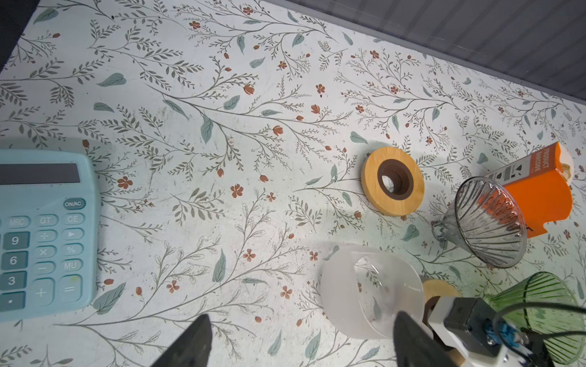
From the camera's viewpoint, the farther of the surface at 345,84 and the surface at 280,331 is the surface at 345,84.
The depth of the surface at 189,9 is 15.1in.
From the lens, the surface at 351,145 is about 14.8in away.
